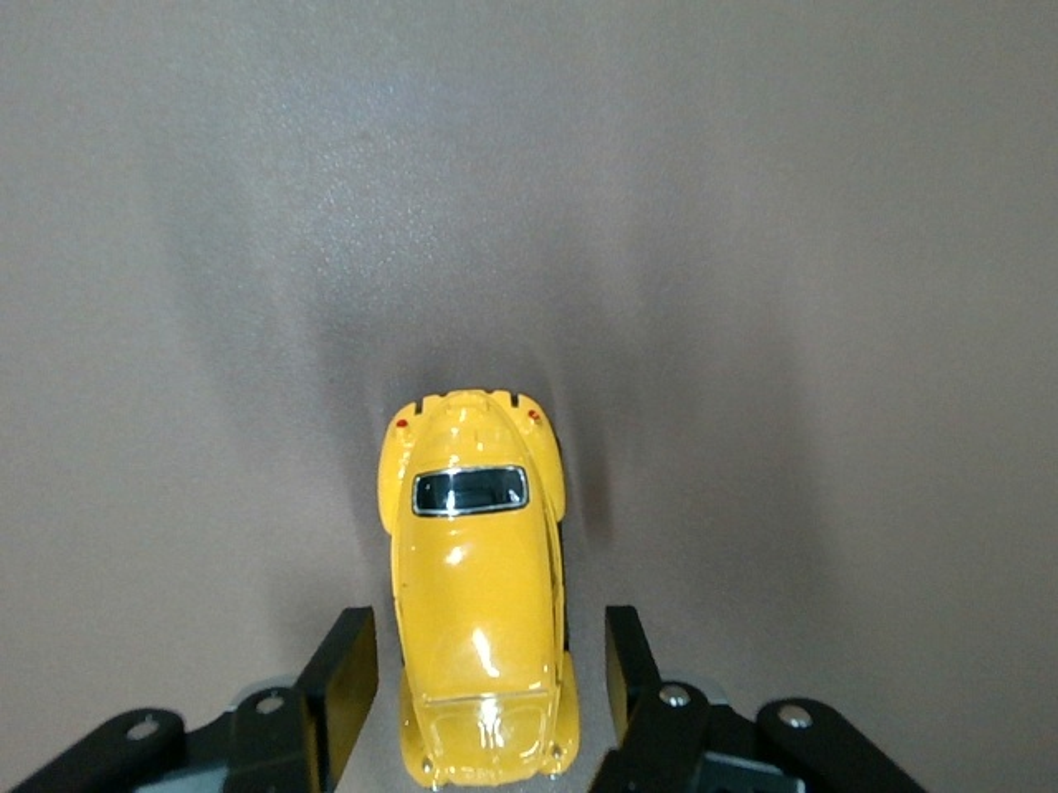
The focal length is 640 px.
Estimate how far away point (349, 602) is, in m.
0.18
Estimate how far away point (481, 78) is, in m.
0.17
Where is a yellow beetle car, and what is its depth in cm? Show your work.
Location: (471, 488)
Endpoints: (394, 592), (562, 582)
Span in pixels = sqrt((562 - 394)^2 + (592 - 582)^2) = 168 px
Actual span ≈ 3.9 cm
Distance from the camera = focal length * actual span / span in pixels = 640 * 3.9 / 168 = 14.9 cm
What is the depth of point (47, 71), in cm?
16.2
